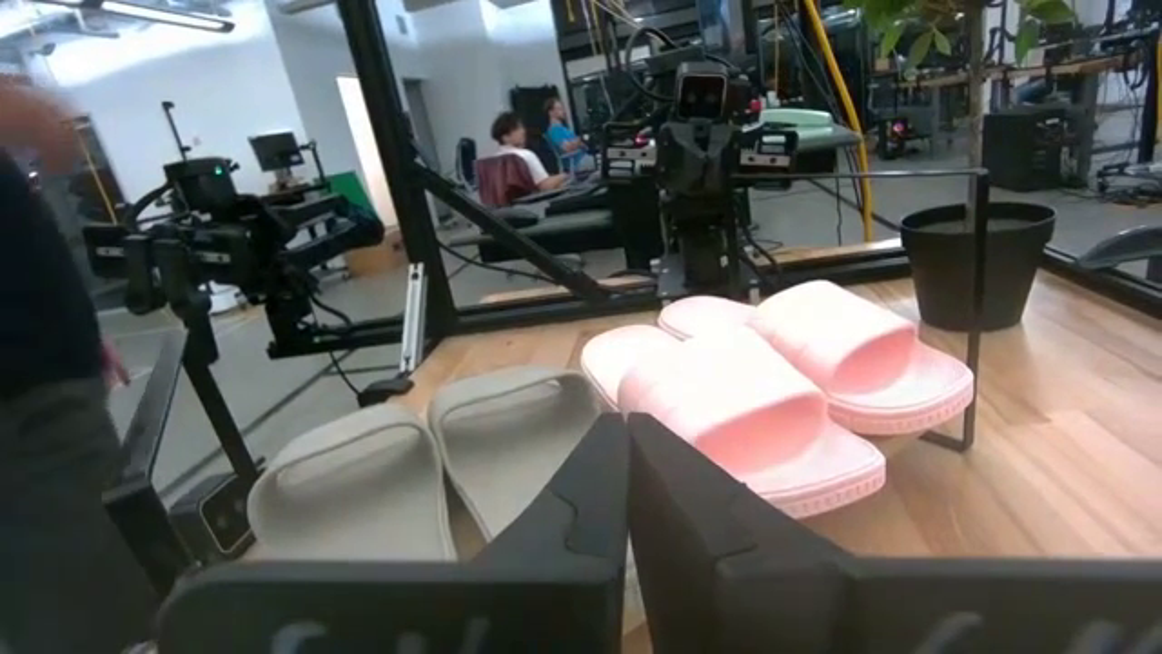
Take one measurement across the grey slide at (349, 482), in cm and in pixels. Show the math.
Physical size ≈ 9.4 cm
Endpoints: (256, 482), (442, 482)
Apparent size = 442 - 256 = 186 px
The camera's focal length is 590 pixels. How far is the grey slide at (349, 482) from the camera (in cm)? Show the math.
Distance = focal length · physical size / apparent size = 590 · 9.4 / 186 = 29.8 cm
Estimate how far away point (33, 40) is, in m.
4.287
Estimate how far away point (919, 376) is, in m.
0.352
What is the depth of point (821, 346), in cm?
35.3
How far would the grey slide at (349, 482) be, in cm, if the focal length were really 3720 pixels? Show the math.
Distance = focal length · physical size / apparent size = 3720 · 9.4 / 186 = 188.0 cm
